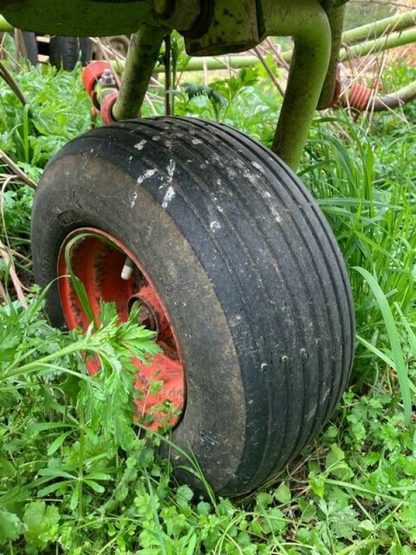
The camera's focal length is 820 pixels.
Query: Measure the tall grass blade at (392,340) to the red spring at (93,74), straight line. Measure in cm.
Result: 60.6 centimetres
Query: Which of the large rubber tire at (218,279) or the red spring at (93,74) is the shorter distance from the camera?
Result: the large rubber tire
